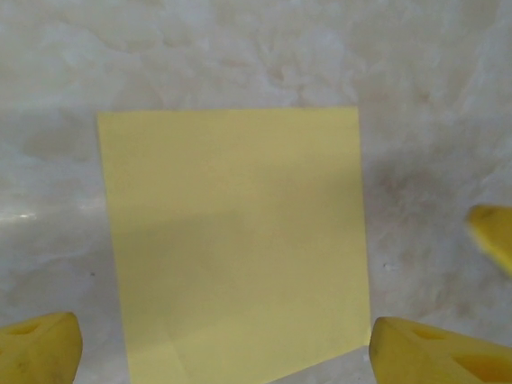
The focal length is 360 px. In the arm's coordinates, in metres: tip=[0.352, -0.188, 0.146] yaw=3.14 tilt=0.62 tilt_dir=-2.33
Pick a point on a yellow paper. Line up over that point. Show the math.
Yellow paper: at (235, 205)
Going straight down, the gripper lands at: (128, 257)
Offset right in the image ≈ 0.071 m
Offset up in the image ≈ 0.030 m
Image right, in the arm's axes = (cos(yaw), sin(yaw)) = (cos(3.14), sin(3.14)) = (-1.000, 0.002)
Image up, in the arm's axes = (-sin(yaw), cos(yaw)) = (-0.002, -1.000)
Move = offset right · image right + offset up · image up = 0.071 · (-1.000, 0.002) + 0.030 · (-0.002, -1.000) = (-0.071, -0.030) m
Goal = tip + move = (0.352, -0.188) + (-0.071, -0.030) = (0.281, -0.218) m
Distance to move = √((-0.071)² + (-0.030)²) = 0.077 m
Already lined up (within 0.02 m)? 0.077 ≥ 0.02, so no
